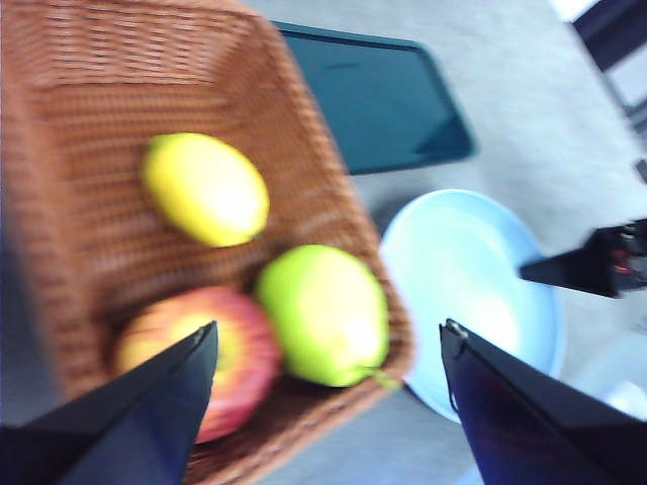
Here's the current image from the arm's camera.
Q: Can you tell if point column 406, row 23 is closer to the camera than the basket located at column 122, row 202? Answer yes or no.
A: no
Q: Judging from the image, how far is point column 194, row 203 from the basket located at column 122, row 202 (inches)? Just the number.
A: 2.2
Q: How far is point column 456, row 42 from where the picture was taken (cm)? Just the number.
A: 63.0
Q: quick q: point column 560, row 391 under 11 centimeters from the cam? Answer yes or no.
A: yes
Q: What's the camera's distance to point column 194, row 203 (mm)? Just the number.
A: 262
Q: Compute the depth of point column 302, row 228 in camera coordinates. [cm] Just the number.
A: 32.9
